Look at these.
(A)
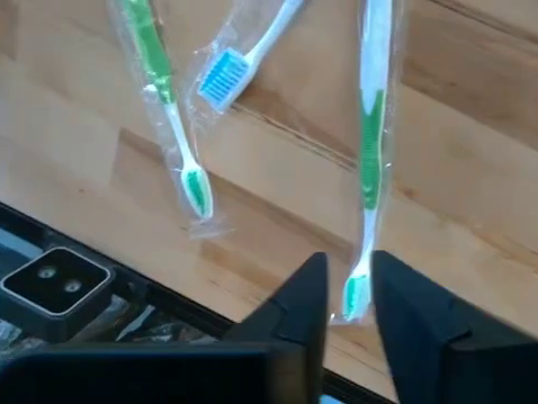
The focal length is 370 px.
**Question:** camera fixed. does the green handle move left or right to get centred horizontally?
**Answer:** left

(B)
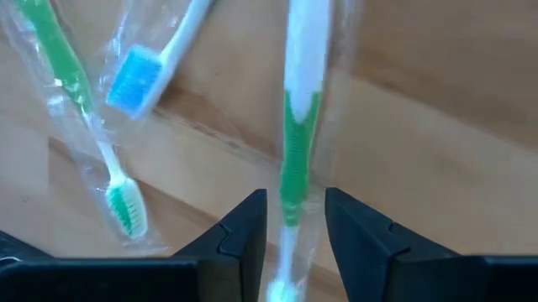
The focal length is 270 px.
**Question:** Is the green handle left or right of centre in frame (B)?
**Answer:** left

